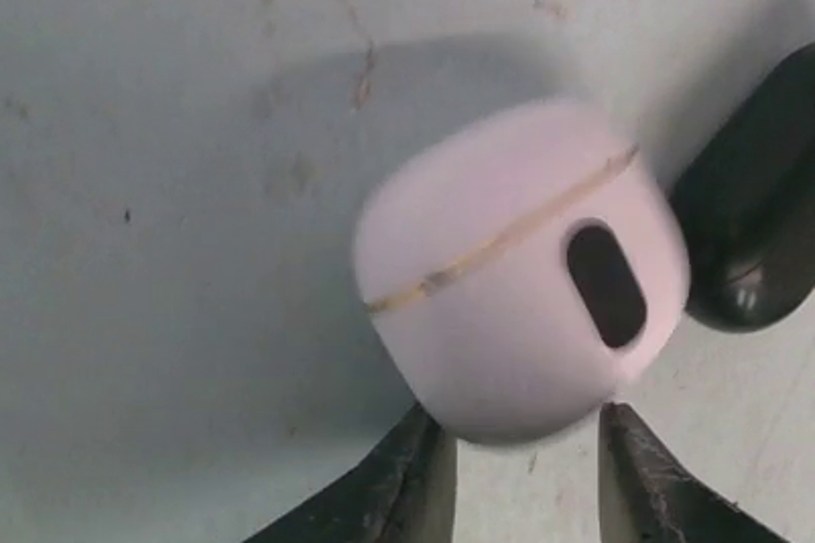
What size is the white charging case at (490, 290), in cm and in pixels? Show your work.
Actual size ≈ 4.7 cm
Endpoints: (386, 348), (663, 197)
Apparent size = √((663 - 386)² + (348 - 197)²) = 315 px
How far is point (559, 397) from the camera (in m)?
0.12
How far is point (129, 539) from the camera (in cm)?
12.5
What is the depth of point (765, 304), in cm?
16.9
